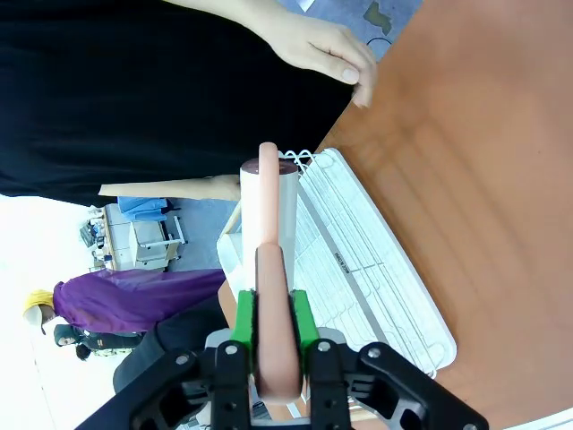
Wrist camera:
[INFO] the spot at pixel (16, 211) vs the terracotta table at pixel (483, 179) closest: the terracotta table at pixel (483, 179)
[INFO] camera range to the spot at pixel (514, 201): 338mm
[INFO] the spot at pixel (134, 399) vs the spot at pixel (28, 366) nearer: the spot at pixel (134, 399)
